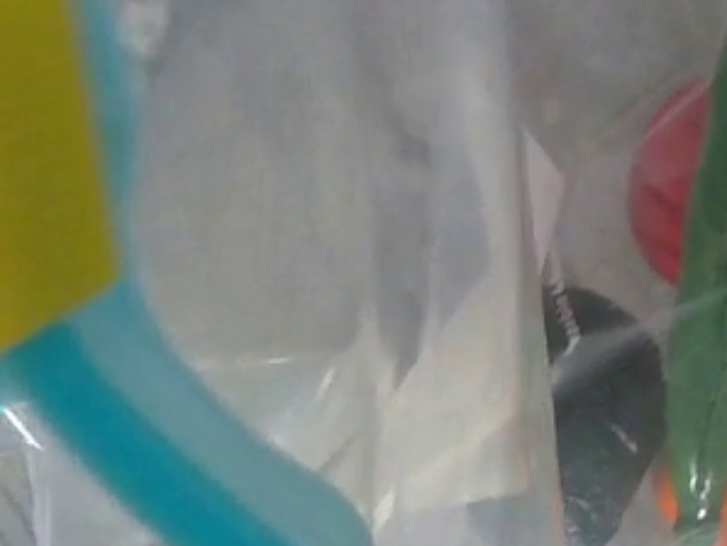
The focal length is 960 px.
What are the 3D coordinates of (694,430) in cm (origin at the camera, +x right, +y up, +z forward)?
(10.3, -4.9, 28.4)

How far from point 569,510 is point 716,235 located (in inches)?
4.10

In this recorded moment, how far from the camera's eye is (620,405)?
0.304 m

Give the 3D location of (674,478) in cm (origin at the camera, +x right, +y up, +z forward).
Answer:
(9.8, -6.5, 28.8)

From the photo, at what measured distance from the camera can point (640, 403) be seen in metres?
0.300

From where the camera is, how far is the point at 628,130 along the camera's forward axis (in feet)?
1.073

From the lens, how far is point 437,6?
0.383 metres

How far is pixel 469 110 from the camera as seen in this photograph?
372 millimetres

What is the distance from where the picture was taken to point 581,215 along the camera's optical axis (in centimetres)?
33.7

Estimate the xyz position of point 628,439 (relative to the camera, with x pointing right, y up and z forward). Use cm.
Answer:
(8.6, -5.4, 30.1)

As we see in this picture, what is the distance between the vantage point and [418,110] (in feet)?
1.234

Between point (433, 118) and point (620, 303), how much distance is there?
0.354 ft

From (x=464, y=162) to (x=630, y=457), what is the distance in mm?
131

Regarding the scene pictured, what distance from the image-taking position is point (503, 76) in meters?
0.369

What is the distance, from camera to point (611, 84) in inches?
13.16
